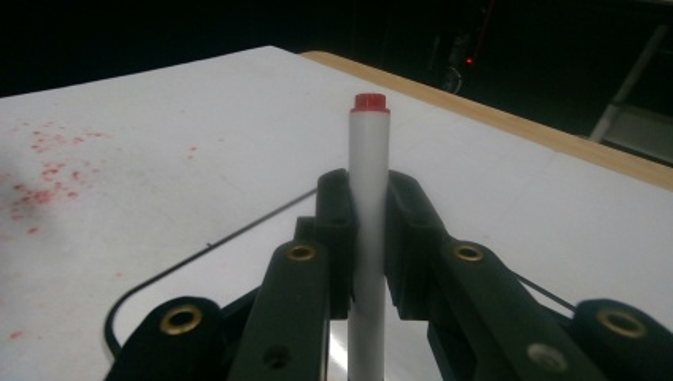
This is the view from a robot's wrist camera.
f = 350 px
the marker @ (369, 215) depth (from camera) (m)	0.094
the surface at (80, 302) depth (from camera) (m)	0.155
the surface at (237, 234) depth (from camera) (m)	0.195
the surface at (359, 243) depth (from camera) (m)	0.096
the surface at (299, 46) depth (from camera) (m)	1.303
